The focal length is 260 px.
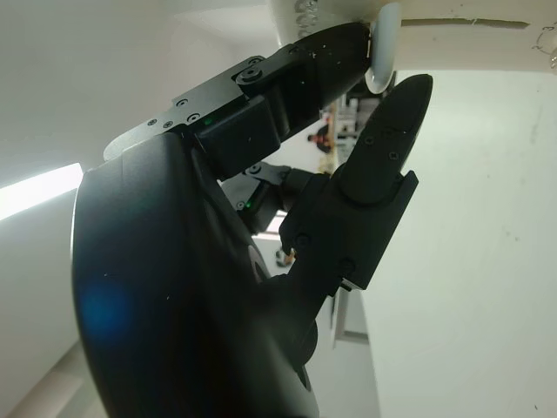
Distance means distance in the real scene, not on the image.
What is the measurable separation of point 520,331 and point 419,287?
0.204 m

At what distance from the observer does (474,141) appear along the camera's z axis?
0.251 meters

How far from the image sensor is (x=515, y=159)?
0.195 metres

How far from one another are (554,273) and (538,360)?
0.199 feet

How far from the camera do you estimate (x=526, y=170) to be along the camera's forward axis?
0.184 m

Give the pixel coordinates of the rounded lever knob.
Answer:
(383, 49)

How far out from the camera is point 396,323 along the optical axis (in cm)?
49.4

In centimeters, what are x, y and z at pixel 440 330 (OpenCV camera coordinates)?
(20.4, 15.4, 31.0)

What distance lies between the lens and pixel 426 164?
1.232 ft

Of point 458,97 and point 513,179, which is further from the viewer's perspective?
point 458,97

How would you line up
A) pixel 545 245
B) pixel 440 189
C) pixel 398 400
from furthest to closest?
pixel 398 400 → pixel 440 189 → pixel 545 245

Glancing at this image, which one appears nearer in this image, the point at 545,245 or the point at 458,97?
the point at 545,245

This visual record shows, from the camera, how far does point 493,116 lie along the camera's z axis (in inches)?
8.78

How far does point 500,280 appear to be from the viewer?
206mm

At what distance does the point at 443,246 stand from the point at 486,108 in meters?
0.159

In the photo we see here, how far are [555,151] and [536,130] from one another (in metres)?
0.024

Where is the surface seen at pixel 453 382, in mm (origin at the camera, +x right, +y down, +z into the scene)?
(195, 193, 271)

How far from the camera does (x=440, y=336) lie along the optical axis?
307mm
